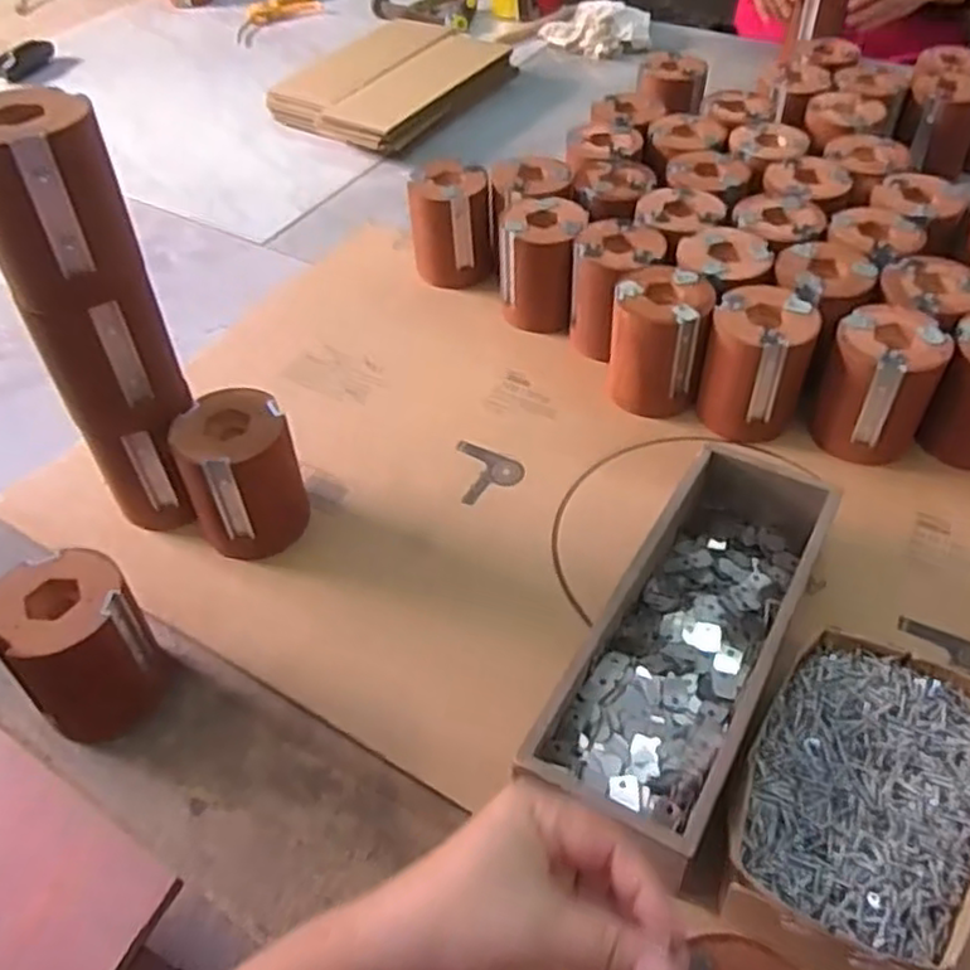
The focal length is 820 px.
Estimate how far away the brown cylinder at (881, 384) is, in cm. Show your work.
Opposite edges: (906, 308), (854, 463)
Actual size ≈ 12.9 cm
Apparent size = √((906 - 854)² + (463 - 308)²) = 163 px
Distance from the camera = focal length × actual size / apparent size = 820 × 12.9 / 163 = 64.9 cm
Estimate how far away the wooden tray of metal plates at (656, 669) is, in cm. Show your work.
Opposite edges: (765, 462), (604, 814)
Actual size ≈ 24.6 cm
Apparent size = √((765 - 604)² + (814 - 462)²) = 387 px
Distance from the camera = focal length × actual size / apparent size = 820 × 24.6 / 387 = 52.1 cm
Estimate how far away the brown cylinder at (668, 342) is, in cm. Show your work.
Opposite edges: (670, 266), (638, 416)
Actual size ≈ 13.0 cm
Apparent size = √((670 - 638)² + (416 - 266)²) = 153 px
Distance from the camera = focal length × actual size / apparent size = 820 × 13.0 / 153 = 69.7 cm
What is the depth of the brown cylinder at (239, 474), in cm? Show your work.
Opposite edges: (211, 392), (275, 555)
Actual size ≈ 12.8 cm
Apparent size = √((275 - 211)² + (555 - 392)²) = 175 px
Distance from the camera = focal length × actual size / apparent size = 820 × 12.8 / 175 = 60.0 cm
